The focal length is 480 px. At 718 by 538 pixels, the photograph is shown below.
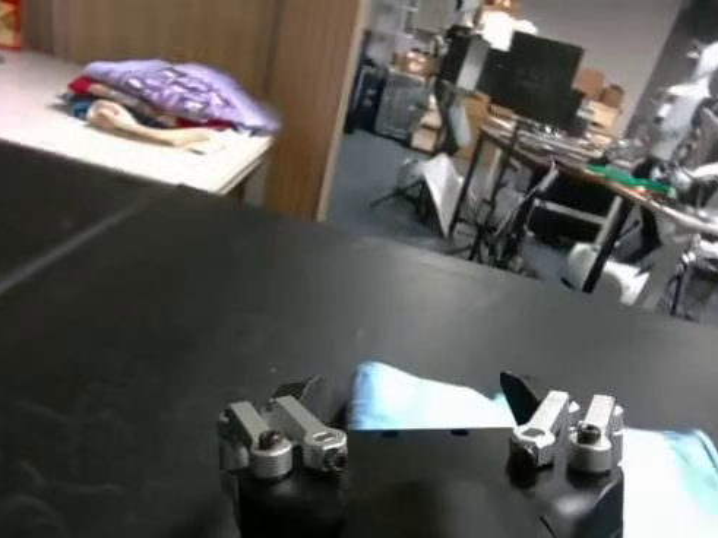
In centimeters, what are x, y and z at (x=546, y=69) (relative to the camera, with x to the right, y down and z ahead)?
(79.5, -84.4, 199.2)

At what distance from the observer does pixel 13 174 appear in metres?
0.50

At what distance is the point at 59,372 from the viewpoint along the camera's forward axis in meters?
0.28

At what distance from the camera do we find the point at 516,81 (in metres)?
2.06

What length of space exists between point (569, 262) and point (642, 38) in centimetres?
457.1

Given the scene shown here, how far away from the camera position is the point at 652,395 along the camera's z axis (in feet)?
1.36

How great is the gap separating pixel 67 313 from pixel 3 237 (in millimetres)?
119

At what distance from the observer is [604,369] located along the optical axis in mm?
436

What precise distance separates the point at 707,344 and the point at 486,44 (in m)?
2.60

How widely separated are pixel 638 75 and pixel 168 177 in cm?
702.2

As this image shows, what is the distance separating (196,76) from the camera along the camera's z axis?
0.83 m

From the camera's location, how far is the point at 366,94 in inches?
240.28

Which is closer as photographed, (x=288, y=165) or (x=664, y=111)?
(x=288, y=165)

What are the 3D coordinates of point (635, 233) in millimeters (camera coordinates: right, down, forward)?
(1691, -219, 2819)

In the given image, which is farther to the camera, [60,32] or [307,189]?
[60,32]

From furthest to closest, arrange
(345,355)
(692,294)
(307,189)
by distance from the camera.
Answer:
(692,294), (307,189), (345,355)

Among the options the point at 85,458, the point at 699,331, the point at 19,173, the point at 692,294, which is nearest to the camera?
the point at 85,458

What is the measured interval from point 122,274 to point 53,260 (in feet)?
0.16

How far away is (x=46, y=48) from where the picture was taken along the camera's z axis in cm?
117.9

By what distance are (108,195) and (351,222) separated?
8.293 ft

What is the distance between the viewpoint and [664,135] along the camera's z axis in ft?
8.28

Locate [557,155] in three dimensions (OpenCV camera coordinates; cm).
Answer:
(101.7, -57.8, 239.5)

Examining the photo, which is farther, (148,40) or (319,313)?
(148,40)
